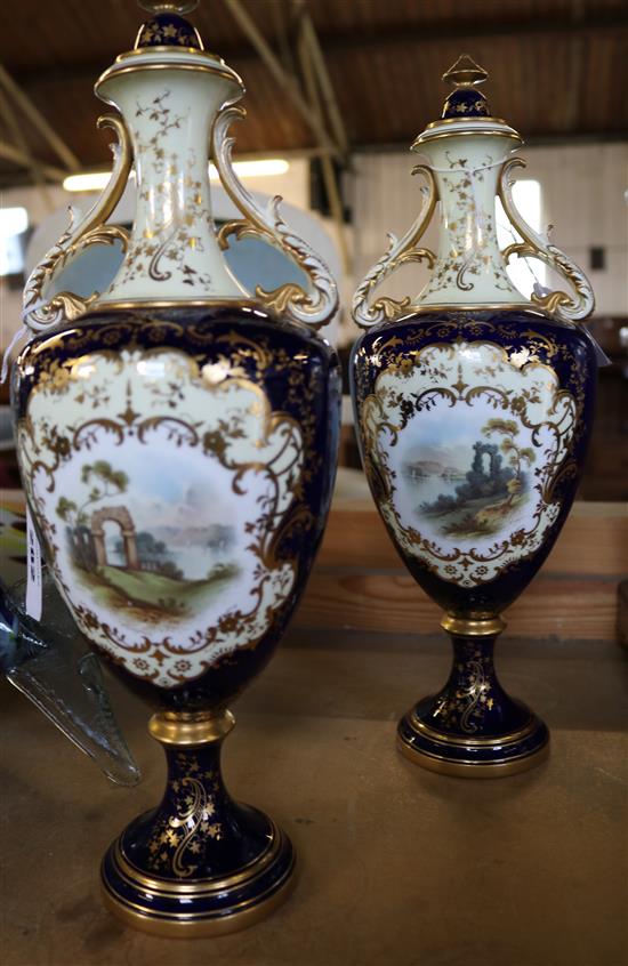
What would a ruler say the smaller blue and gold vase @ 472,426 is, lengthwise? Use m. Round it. ~0.39 metres
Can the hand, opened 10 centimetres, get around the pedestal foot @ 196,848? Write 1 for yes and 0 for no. 1
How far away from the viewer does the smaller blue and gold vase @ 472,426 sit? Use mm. ~776 millimetres
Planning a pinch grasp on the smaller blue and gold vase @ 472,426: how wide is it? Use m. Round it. ~0.13 metres
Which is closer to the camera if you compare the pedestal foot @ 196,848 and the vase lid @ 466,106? the pedestal foot
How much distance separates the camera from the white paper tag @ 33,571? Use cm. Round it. ~74 centimetres
